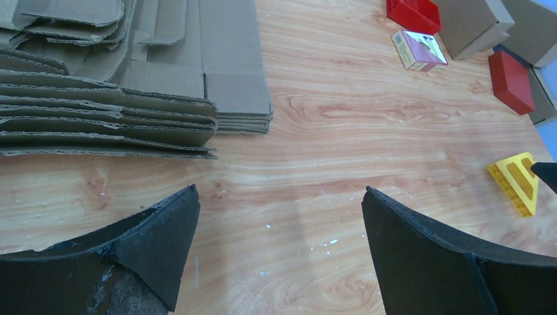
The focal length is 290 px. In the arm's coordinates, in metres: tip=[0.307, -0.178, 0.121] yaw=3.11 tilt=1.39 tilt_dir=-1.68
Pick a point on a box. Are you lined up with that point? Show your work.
Box: at (418, 48)
Where the gripper would land if lowered straight down: (227, 235)
Gap right in the image ≈ 0.277 m
Gap up in the image ≈ 0.326 m
Image right, in the arm's axes = (cos(yaw), sin(yaw)) = (cos(3.11), sin(3.11)) = (-1.000, 0.032)
Image up, in the arm's axes = (-sin(yaw), cos(yaw)) = (-0.032, -1.000)
Move = gap right × image right + gap up × image up = 0.277 × (-1.000, 0.032) + 0.326 × (-0.032, -1.000) = (-0.287, -0.317) m
Goal = tip + move = (0.307, -0.178) + (-0.287, -0.317) = (0.020, -0.495) m
Distance to move = √((-0.287)² + (-0.317)²) = 0.428 m
Lined up (within 0.02 m)? 0.428 ≥ 0.02, so no
